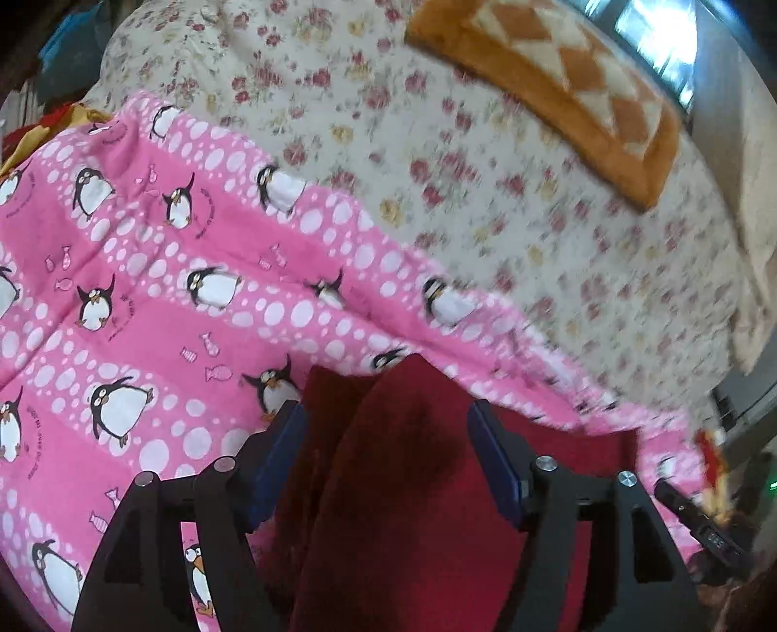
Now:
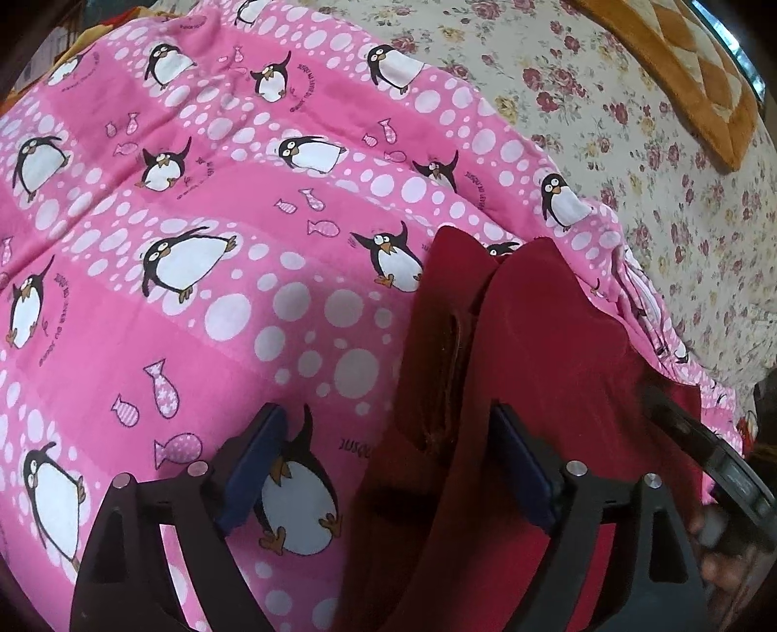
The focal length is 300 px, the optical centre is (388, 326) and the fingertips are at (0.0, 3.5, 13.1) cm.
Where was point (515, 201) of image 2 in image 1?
[399, 309]
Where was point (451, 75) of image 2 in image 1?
[333, 189]
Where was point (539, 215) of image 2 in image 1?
[422, 319]
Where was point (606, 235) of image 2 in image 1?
[498, 322]
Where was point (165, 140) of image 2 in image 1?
[93, 277]
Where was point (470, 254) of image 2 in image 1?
[337, 384]
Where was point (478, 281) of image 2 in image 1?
[348, 403]
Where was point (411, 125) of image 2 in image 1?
[297, 248]
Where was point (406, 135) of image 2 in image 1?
[294, 258]
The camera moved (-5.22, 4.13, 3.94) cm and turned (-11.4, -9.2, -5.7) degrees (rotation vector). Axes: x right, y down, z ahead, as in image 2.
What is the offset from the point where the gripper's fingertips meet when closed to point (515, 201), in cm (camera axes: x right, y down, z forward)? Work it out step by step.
Match in image 1: (399, 309)
Lens distortion: too large to triangulate
Estimated depth ≈ 22.8 cm
Right of the camera ≈ 11.0 cm
Down from the camera ≈ -10.8 cm
Offset = (right, down, depth) - fingertips = (11.0, -10.8, 22.8) - (0.0, 3.5, 13.1) = (11.0, -14.3, 9.7) cm
Between the fingers? no
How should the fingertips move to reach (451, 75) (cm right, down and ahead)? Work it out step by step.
Match in image 1: (333, 189)
Lens distortion: too large to triangulate
Estimated depth ≈ 18.4 cm
Right of the camera ≈ 5.3 cm
Down from the camera ≈ -21.3 cm
Offset = (right, down, depth) - fingertips = (5.3, -21.3, 18.4) - (0.0, 3.5, 13.1) = (5.3, -24.8, 5.3) cm
Between the fingers? no
